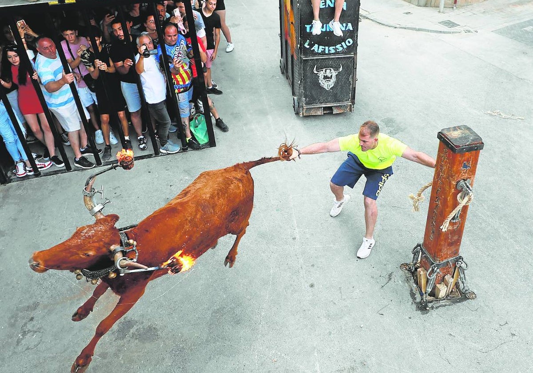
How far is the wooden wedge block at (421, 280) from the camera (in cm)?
402.7
